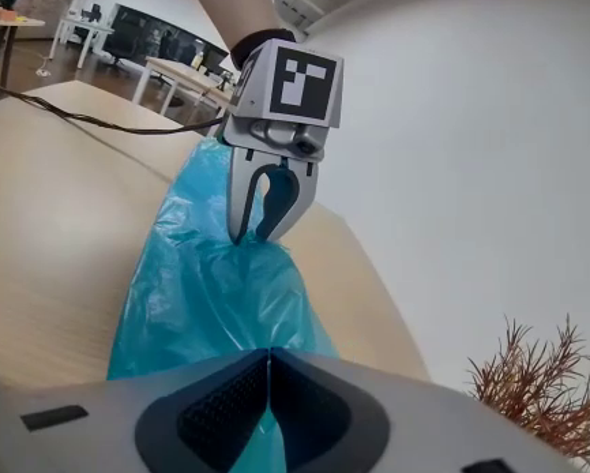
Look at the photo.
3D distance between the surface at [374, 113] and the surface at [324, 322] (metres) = 1.08
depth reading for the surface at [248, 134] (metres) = 0.18
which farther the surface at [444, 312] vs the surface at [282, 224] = surface at [444, 312]
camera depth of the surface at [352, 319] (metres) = 0.35
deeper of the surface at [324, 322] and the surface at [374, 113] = surface at [374, 113]
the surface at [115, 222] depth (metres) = 0.17
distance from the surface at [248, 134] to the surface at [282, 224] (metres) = 0.10
